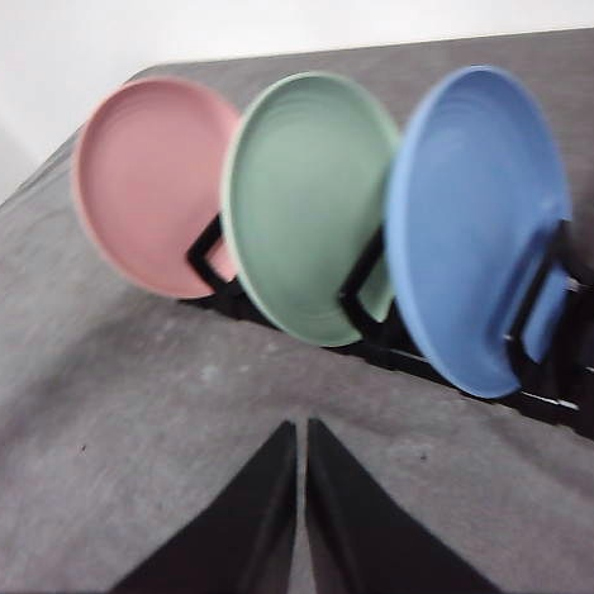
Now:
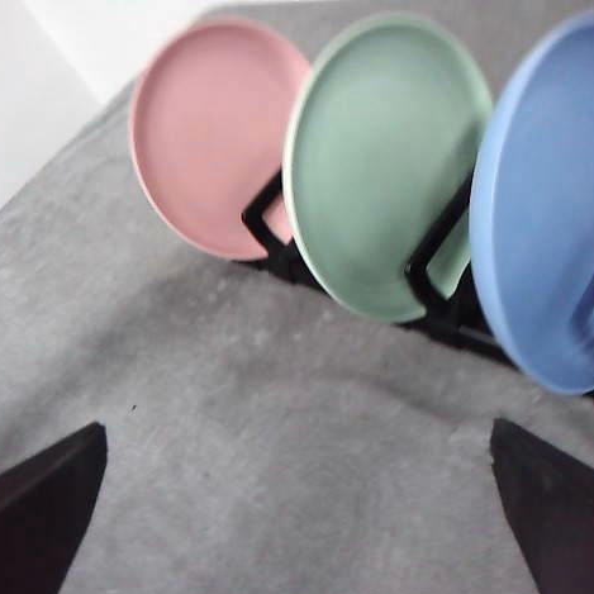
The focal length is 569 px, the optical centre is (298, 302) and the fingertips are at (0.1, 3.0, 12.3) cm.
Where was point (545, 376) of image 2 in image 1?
[465, 384]
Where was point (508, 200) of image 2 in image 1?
[421, 227]
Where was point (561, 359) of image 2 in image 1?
[478, 368]
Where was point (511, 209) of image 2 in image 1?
[424, 235]
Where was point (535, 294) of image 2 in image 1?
[450, 311]
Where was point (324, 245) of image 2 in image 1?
[266, 276]
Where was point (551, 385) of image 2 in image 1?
[471, 391]
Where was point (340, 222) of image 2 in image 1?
[277, 255]
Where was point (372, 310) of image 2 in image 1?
[313, 336]
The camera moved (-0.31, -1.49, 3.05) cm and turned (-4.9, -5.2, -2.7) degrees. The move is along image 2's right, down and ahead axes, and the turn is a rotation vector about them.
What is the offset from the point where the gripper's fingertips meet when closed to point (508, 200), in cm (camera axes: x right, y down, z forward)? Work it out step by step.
In image 1: (421, 227)
Lens distortion: small
Without the rotation = (421, 227) rotated by (4.9, 5.2, 2.7) degrees = (483, 182)
Disparity in x = 483 - 508 = -25 px
Pixels from centre = 483 - 298 = 185 px
Depth = (focal length * move right - pixels from centre * move ahead) / disparity = (569 * (-0.31) - 185 * 3.05) / (-25) = (-176.39 - 564.25) / (-25) = -740.64 / (-25) = 29.6 cm
Right of the camera ~ 10.8 cm
Down from the camera ~ -5.2 cm
From the fingertips = (right, down, depth) - fingertips = (10.8, -5.2, 29.6) - (0.1, 3.0, 12.3) = (10.7, -8.2, 17.3) cm
Between the fingers? no
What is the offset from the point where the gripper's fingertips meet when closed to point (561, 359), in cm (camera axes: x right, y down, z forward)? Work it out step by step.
In image 1: (478, 368)
Lens distortion: small
Without the rotation = (478, 368) rotated by (4.9, 5.2, 2.7) degrees = (533, 330)
Disparity in y = 330 - 359 = -29 px
Pixels from centre = 330 - 302 = 28 px
Depth = (focal length * move down - pixels from centre * move ahead) / disparity = (569 * (-1.49) - 28 * 3.05) / (-29) = (-847.81 - 85.4) / (-29) = -933.21 / (-29) = 32.2 cm
Right of the camera = (x - centre x) * depth / focal length = (561 - 298) * 32.2 / 569 = 14.9 cm
Down from the camera = (y - centre y) * depth / focal length = (359 - 302) * 32.2 / 569 = 3.2 cm
From the fingertips = (right, down, depth) - fingertips = (14.9, 3.2, 32.2) - (0.1, 3.0, 12.3) = (14.8, 0.2, 19.9) cm
Between the fingers? no
